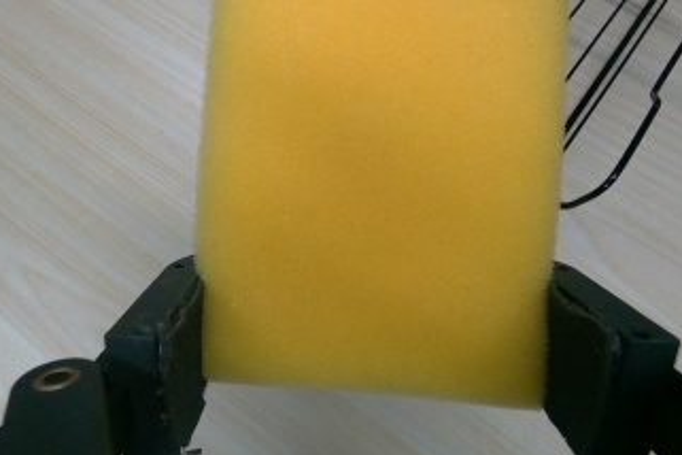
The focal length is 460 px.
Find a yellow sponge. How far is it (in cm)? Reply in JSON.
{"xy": [383, 124], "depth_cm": 8.2}
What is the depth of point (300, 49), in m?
0.082
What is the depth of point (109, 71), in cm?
26.5
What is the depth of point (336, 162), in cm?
8.2
